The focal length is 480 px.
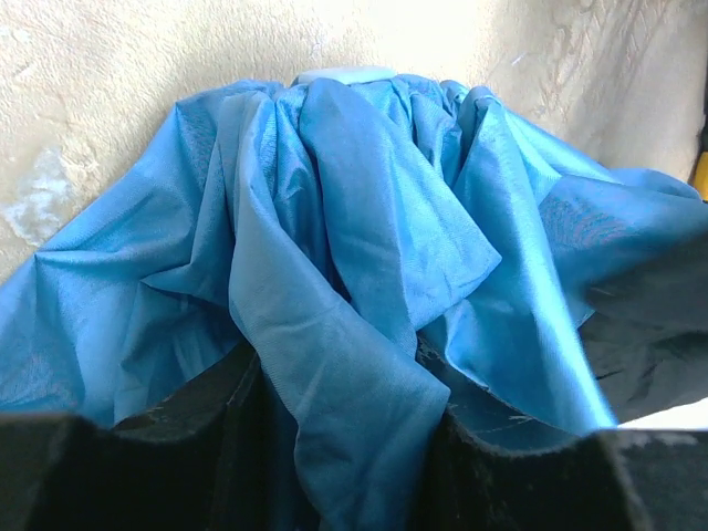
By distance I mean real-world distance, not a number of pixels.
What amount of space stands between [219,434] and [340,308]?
0.105 feet

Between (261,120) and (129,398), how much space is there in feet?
0.26

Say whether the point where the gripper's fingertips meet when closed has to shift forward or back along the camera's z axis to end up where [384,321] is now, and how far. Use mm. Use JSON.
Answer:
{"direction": "back", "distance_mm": 41}

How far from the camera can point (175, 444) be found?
6.5 centimetres

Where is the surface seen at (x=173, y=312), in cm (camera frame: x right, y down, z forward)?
(-4.8, 1.3, 12.7)

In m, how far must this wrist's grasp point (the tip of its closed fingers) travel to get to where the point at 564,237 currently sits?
0.08

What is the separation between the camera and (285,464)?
0.11 m

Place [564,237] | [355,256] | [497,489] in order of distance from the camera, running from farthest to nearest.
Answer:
1. [564,237]
2. [355,256]
3. [497,489]

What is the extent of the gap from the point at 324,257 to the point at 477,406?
0.05 m

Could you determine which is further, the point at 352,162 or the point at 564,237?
the point at 564,237

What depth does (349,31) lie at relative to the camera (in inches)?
5.41

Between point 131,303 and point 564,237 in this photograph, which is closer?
point 131,303

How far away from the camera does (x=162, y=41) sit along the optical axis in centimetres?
11.2

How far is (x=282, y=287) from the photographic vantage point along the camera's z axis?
0.10 metres

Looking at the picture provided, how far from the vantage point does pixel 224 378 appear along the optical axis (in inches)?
4.11

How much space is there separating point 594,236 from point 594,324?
4.4cm

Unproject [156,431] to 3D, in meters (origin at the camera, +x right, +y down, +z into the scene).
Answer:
(-0.031, 0.026, 0.073)

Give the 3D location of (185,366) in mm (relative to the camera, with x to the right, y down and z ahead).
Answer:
(-46, 28, 129)

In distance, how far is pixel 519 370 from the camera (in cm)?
13.0

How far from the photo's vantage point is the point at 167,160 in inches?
4.64

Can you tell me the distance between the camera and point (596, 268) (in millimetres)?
147

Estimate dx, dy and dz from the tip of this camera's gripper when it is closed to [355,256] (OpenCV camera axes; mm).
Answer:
(5, -30, -40)

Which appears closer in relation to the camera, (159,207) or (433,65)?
(159,207)

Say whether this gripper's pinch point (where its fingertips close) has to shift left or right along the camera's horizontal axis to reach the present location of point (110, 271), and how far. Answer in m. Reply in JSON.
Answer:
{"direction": "left", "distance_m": 0.056}

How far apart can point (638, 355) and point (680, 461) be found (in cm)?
17.8

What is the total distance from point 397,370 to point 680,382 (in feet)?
0.53

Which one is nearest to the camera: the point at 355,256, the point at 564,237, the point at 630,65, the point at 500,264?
the point at 355,256
